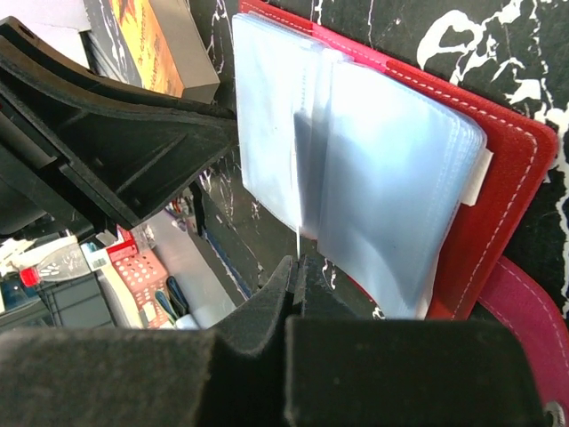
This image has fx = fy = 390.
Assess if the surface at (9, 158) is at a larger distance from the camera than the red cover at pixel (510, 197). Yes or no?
yes
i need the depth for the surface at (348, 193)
Close to 15.4cm.
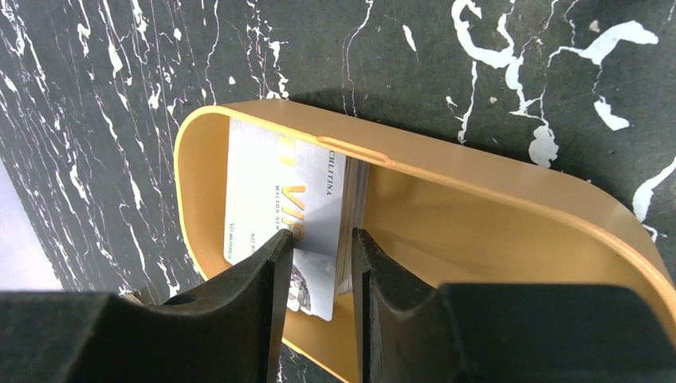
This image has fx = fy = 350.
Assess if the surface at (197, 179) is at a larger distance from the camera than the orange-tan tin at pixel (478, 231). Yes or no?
yes
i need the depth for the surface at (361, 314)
Close to 10.6cm.
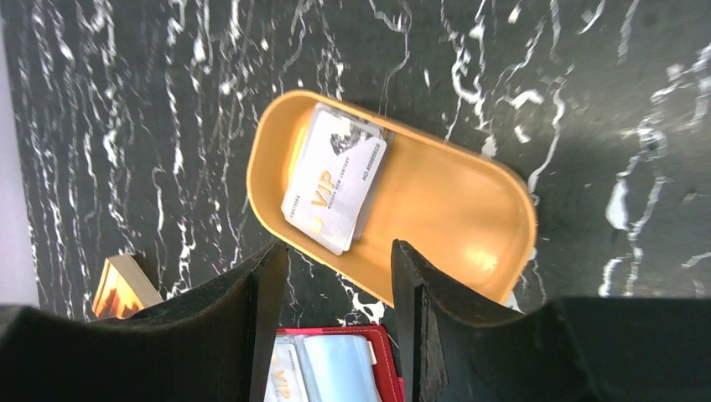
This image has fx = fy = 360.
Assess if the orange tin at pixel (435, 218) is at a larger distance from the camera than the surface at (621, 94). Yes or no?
yes
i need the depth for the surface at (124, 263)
Close to 42.3cm.
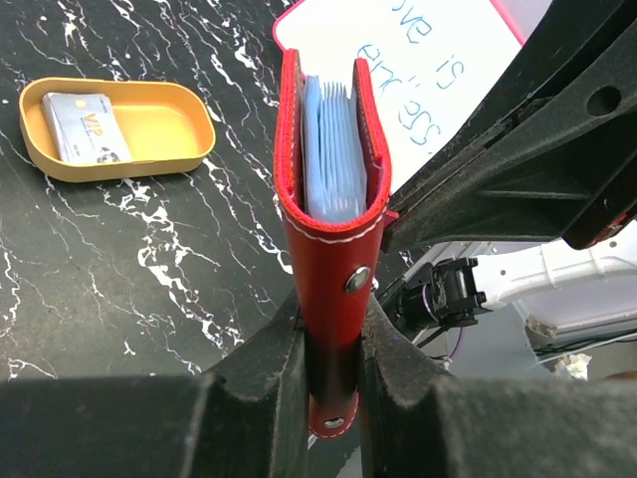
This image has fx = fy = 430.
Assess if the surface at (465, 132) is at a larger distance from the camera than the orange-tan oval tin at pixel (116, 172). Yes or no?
no
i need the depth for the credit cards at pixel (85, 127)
Close to 45.9cm.
